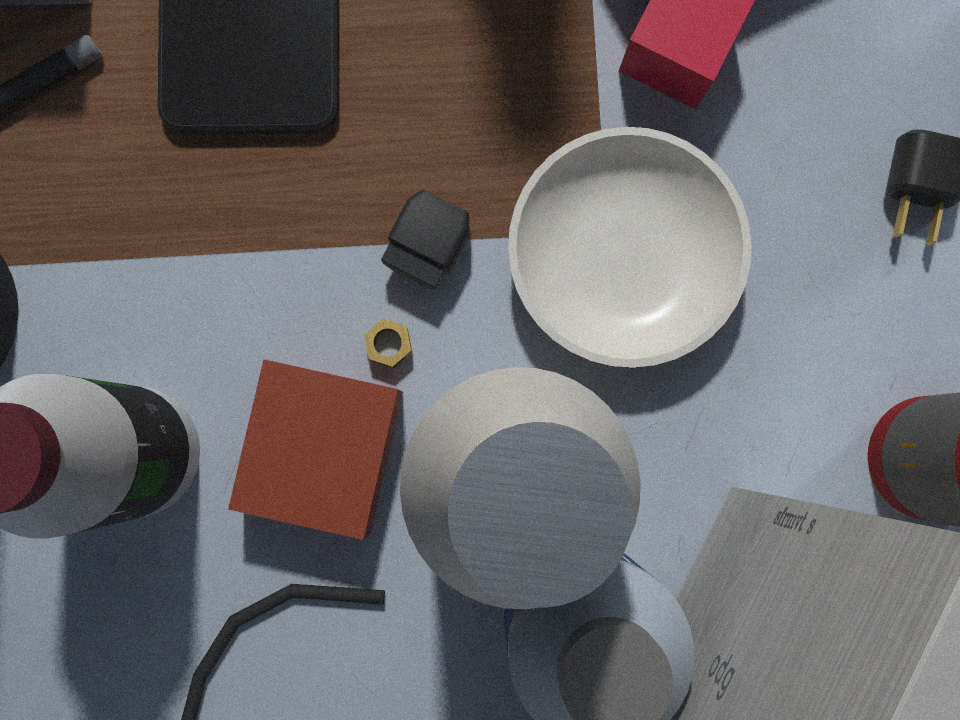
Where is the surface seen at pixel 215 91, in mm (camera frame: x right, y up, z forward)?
(-100, 102, 407)

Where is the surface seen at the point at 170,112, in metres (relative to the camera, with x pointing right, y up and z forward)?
(-0.117, 0.094, 0.406)

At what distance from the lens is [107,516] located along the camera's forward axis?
33.1 centimetres

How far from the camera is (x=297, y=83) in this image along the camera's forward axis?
40.7cm

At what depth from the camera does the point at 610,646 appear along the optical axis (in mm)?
285

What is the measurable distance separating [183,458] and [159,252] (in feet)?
0.27

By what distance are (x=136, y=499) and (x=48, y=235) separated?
0.414ft

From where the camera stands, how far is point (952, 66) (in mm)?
415

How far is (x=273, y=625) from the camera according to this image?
1.315ft

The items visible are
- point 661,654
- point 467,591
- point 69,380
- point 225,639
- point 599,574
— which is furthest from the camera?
point 225,639

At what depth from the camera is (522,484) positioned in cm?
17.5

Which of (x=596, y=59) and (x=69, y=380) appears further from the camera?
(x=596, y=59)

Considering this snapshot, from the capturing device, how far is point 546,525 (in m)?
0.17

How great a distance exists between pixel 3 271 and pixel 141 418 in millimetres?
105

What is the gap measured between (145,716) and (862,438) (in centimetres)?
28.8

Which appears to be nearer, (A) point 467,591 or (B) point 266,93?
(A) point 467,591

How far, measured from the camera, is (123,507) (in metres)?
0.34
